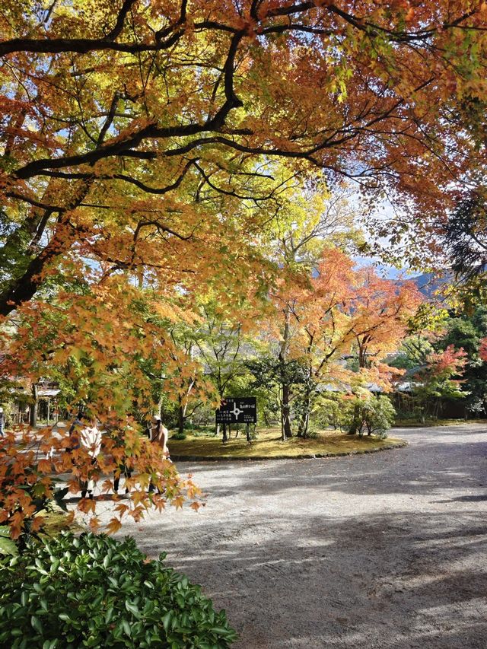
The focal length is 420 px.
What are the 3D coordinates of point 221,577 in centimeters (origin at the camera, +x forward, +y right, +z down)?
(451, -24, 274)

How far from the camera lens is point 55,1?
23.0ft

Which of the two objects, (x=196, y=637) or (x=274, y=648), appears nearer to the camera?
(x=196, y=637)

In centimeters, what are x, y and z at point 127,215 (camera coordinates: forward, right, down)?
(679, -189, -177)

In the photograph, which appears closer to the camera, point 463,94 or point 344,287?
point 463,94

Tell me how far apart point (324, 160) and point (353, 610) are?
5438 millimetres

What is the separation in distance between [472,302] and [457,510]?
335 centimetres

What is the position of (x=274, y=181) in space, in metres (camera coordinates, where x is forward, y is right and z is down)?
(8.31, 0.62, -2.86)

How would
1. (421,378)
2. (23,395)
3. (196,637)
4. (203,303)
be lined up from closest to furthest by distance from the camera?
(196,637), (23,395), (203,303), (421,378)

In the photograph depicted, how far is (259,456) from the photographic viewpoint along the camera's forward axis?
42.0 ft

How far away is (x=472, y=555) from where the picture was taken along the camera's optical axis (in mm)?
4875

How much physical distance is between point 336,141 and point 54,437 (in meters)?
4.43

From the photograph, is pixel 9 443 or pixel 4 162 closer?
pixel 9 443

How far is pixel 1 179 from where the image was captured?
516cm

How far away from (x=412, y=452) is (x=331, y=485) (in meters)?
5.76

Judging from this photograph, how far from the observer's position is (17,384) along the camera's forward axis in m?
7.60

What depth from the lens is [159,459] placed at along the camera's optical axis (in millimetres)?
3309

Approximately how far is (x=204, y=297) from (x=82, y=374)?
4.99 m

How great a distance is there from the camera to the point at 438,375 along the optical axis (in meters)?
22.8

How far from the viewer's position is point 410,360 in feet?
88.2

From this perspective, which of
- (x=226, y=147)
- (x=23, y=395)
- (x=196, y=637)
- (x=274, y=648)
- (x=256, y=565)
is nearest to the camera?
(x=196, y=637)

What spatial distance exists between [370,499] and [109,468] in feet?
19.3

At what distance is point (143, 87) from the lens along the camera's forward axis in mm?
5676
